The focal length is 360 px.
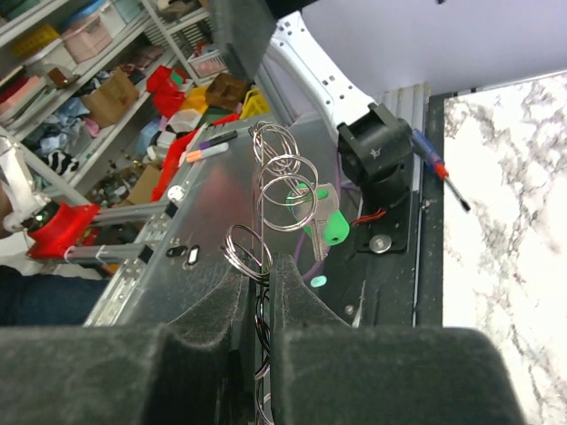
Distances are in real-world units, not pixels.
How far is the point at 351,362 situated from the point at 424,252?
1.517 feet

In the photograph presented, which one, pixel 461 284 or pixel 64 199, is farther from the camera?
pixel 64 199

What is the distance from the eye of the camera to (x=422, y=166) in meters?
0.551

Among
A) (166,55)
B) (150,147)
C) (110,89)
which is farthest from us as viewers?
(166,55)

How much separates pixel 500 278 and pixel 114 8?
2.788 m

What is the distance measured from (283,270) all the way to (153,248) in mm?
671

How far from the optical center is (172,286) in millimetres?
627

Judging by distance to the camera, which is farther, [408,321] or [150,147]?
[150,147]

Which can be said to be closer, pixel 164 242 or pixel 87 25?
pixel 164 242

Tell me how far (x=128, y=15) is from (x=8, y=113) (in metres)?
1.188

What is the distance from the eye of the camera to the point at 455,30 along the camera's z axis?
0.598m

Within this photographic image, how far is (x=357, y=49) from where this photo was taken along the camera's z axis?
2.197ft

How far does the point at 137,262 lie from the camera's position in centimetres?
70.1

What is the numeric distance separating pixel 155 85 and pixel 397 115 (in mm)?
2037

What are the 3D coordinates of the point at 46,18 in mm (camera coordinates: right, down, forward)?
(-1392, -1141, 2079)

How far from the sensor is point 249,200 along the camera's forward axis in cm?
69.2

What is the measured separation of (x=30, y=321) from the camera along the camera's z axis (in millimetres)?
766

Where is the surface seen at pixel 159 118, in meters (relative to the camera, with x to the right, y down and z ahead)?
(-0.857, -0.650, 2.457)

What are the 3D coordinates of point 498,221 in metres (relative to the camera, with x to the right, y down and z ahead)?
(0.265, 0.011, 0.435)

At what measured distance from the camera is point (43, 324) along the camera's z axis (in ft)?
2.460

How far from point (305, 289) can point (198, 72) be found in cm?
263.8

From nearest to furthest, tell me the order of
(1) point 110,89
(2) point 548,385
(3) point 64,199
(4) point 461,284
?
(2) point 548,385 < (4) point 461,284 < (3) point 64,199 < (1) point 110,89

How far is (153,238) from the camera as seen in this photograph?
0.756m
